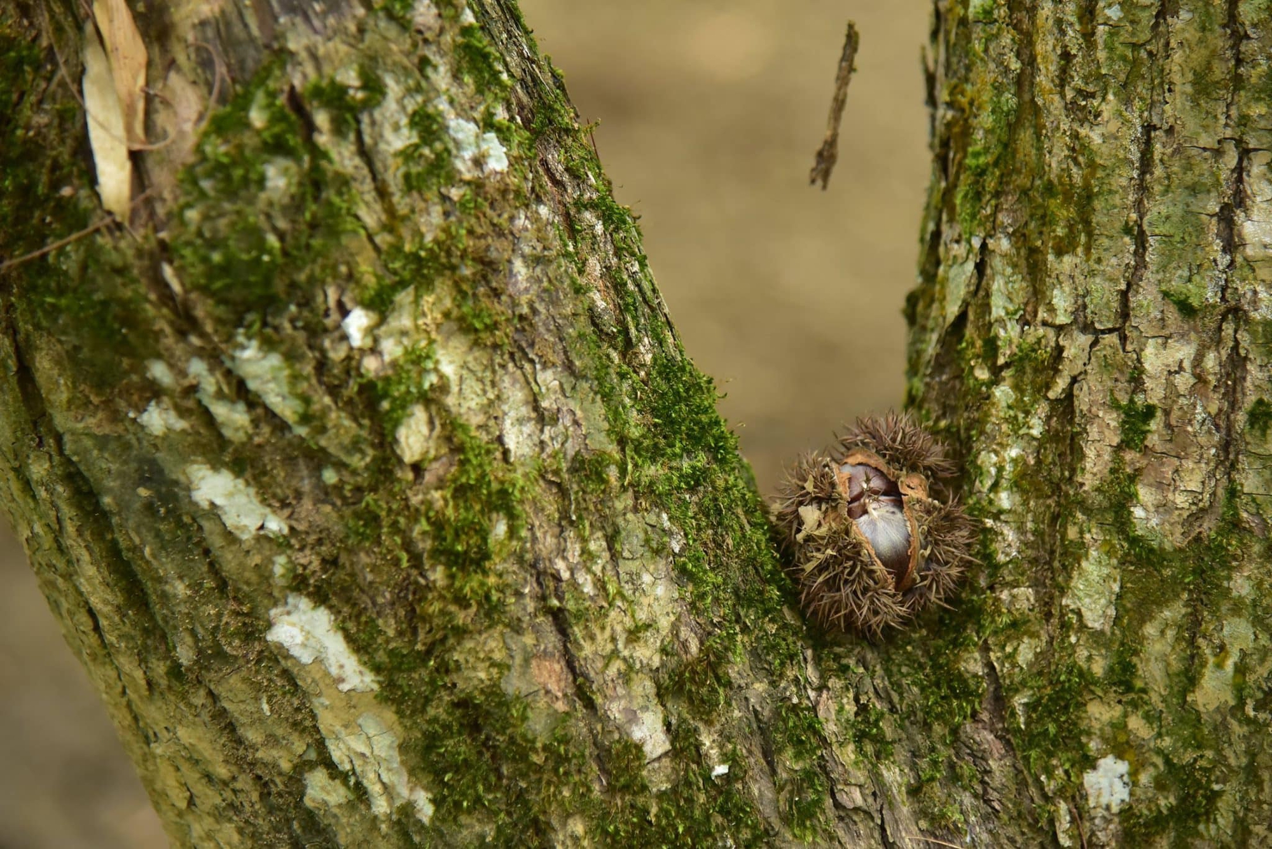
The open chestnut husk width? A rough figure will do.

About 6 cm.

Tell me the distance from the camera to the open chestnut husk. A rough figure will do.

About 32 cm.

